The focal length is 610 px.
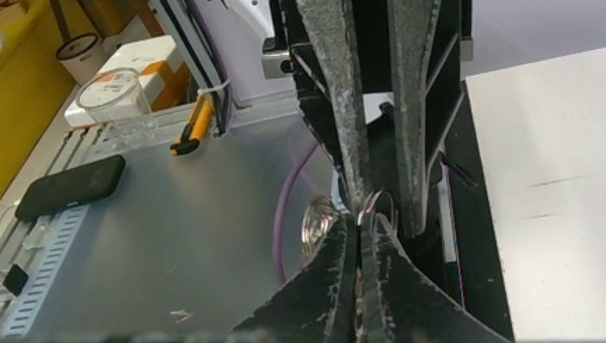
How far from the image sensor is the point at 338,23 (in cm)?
17.2

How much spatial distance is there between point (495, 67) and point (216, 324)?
477 mm

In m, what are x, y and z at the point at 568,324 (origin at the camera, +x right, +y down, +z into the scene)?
(0.211, 0.121, 0.462)

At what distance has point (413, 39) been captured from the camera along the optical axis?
16.8 centimetres

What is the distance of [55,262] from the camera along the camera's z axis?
752mm

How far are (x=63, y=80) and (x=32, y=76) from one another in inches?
7.41

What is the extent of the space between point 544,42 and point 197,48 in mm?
448

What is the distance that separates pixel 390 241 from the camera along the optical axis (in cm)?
12.0

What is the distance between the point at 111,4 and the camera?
2.984m

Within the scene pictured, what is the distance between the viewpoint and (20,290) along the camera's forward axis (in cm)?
73.3

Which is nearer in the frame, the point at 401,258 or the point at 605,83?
the point at 401,258

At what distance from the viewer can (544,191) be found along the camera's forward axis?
564 millimetres

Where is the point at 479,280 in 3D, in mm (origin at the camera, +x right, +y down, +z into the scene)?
(156, 96, 522)

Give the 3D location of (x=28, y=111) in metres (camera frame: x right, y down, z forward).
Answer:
(-1.123, -0.252, 2.618)

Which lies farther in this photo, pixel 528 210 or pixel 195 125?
pixel 195 125

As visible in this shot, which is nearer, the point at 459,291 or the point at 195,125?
the point at 459,291

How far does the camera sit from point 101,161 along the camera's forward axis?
0.853 meters

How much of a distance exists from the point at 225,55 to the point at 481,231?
43.2 cm

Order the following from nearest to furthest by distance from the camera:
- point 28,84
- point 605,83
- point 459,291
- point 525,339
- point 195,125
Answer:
point 525,339
point 459,291
point 605,83
point 195,125
point 28,84

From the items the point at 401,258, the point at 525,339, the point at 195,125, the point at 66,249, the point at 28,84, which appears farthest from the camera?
the point at 28,84

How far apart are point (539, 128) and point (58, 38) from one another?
262.5 centimetres

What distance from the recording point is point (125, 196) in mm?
802

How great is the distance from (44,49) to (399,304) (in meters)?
2.919
